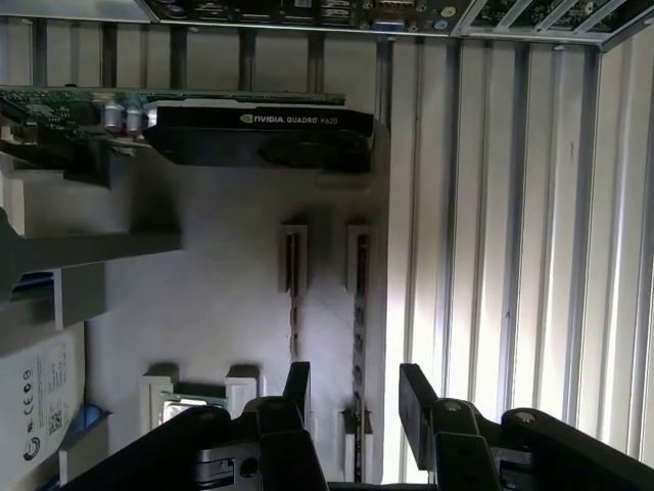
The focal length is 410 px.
Point (436, 15) — depth?
0.193 metres

What distance is the grey holder tray at (225, 266) from the camera at?
0.227 metres

Which lies at a shorter distance from the camera: the graphics card at (254, 133) or the ram at (357, 326)?
the graphics card

How distant is the ram at (357, 326) from the grey holder tray at (225, 266)?
0.081 metres

